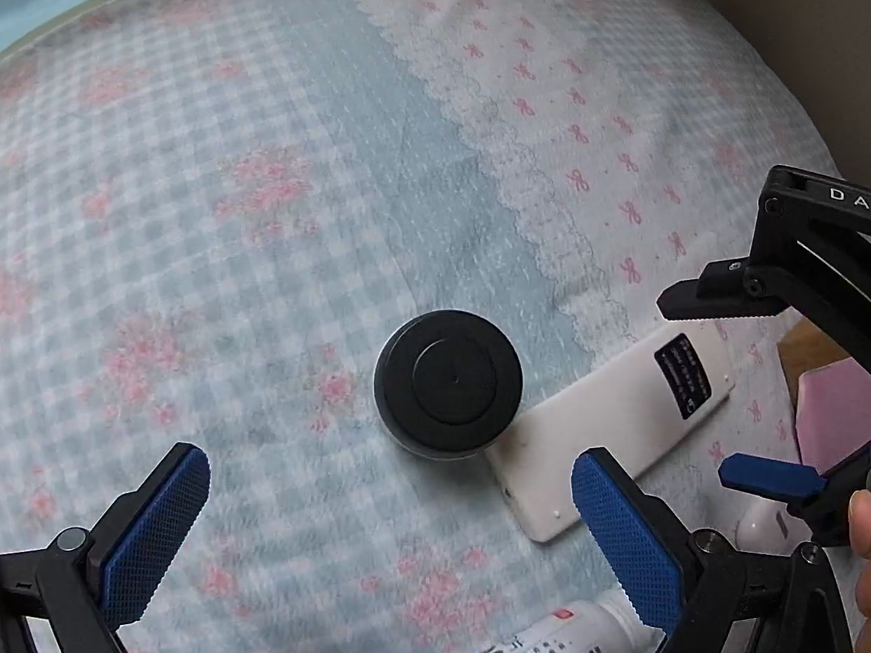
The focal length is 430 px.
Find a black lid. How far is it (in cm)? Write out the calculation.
Pixel: (448, 373)
Edge pixels: (394, 436), (500, 331)
Apparent size = √((500 − 394)² + (436 − 331)²) = 149 px
Actual size ≈ 5.1 cm
Depth = focal length × actual size ÷ apparent size = 430 × 5.1 ÷ 149 = 14.7 cm
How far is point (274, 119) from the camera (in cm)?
21.7
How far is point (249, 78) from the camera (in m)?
0.225
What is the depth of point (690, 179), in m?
0.244
